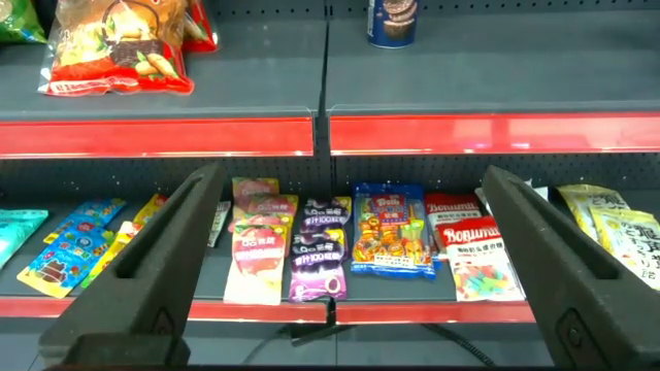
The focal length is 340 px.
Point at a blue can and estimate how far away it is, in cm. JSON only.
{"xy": [399, 29], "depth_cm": 43.4}
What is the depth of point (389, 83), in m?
0.374
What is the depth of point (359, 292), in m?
0.628
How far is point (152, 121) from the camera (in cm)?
35.6
